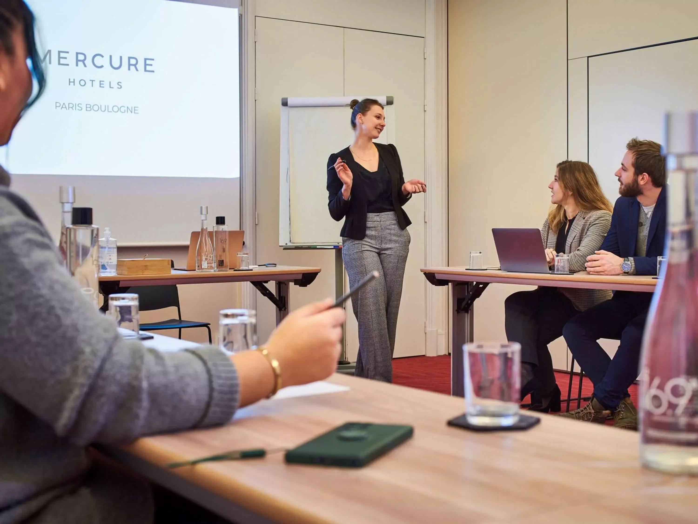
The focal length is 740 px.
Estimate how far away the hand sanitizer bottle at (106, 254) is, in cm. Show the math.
Opposite edges: (107, 227), (107, 275)
Actual size ≈ 23.4 cm
Apparent size = 275 - 227 = 48 px
Depth = focal length * actual size / apparent size = 740 * 23.4 / 48 = 360.8 cm
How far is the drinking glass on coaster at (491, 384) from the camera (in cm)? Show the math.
Opposite edges: (491, 342), (491, 426)
Actual size ≈ 9.2 cm
Apparent size = 426 - 342 = 84 px
Depth = focal length * actual size / apparent size = 740 * 9.2 / 84 = 81.0 cm
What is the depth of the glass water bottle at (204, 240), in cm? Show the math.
Opposite edges: (205, 205), (205, 271)
Actual size ≈ 34.2 cm
Apparent size = 271 - 205 = 66 px
Depth = focal length * actual size / apparent size = 740 * 34.2 / 66 = 383.5 cm
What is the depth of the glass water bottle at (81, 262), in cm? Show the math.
Opposite edges: (91, 207), (93, 302)
Actual size ≈ 21.0 cm
Apparent size = sqrt((93 - 91)^2 + (302 - 207)^2) = 95 px
Depth = focal length * actual size / apparent size = 740 * 21.0 / 95 = 163.6 cm
